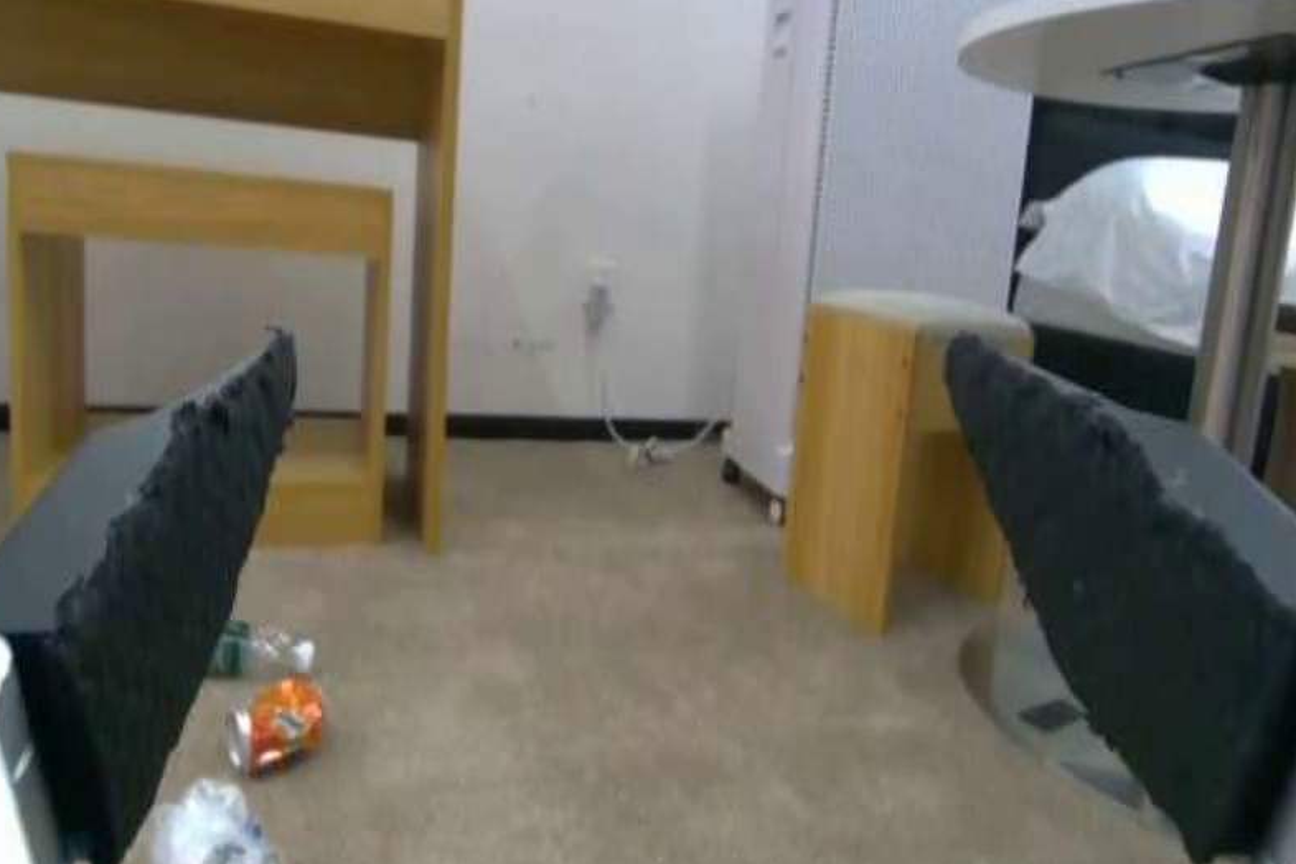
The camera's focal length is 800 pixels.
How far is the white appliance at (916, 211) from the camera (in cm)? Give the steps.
Physical size ≈ 58.7 cm
Edge pixels: (750, 189), (1015, 225)
Size in the image = sqrt((1015 - 750)^2 + (225 - 189)^2) = 267 px
Depth = focal length * physical size / size in the image = 800 * 58.7 / 267 = 175.9 cm
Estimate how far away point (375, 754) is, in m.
0.921
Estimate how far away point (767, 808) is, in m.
0.918
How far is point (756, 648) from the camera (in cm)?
125.4
